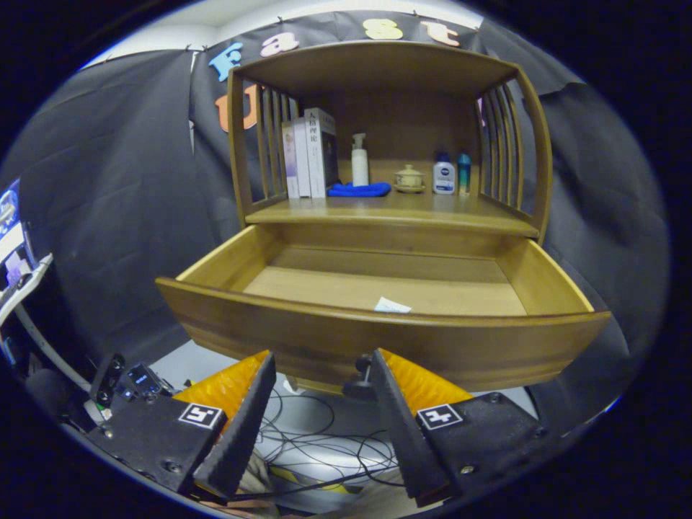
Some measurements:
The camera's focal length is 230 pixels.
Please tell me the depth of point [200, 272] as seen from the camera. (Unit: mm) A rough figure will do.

273

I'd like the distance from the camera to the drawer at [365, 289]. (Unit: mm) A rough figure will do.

384

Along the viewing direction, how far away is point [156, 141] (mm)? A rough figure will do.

635

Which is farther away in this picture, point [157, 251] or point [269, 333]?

point [157, 251]

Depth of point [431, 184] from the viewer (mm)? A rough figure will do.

610

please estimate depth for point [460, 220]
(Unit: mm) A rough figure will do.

343

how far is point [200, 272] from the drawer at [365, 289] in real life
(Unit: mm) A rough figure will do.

260

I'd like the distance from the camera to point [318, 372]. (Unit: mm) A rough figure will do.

226

